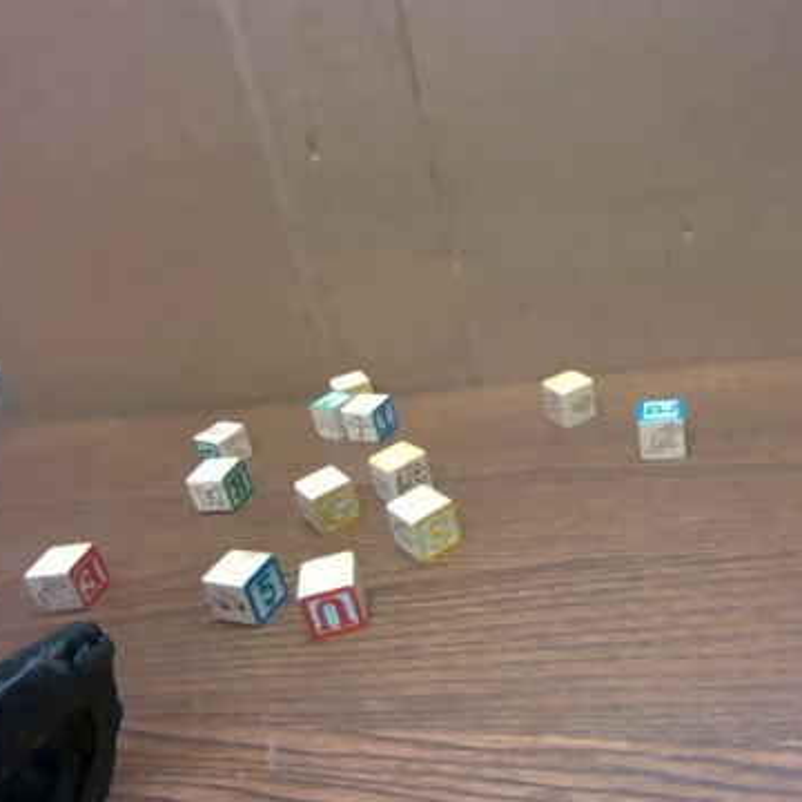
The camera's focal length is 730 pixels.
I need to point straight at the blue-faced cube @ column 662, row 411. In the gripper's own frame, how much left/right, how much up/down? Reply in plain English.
Move the gripper 10.9 cm to the right and 13.7 cm down.
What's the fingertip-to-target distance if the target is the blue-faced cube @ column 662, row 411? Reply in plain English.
roughly 40.4 cm
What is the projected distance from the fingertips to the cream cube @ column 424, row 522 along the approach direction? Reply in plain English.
28.3 cm from the fingertips.
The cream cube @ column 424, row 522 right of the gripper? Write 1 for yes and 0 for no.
0
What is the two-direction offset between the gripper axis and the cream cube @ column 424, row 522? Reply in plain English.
The alignment correction needed for the cream cube @ column 424, row 522 in the end effector's frame is 4.3 cm to the left and 17.0 cm down.
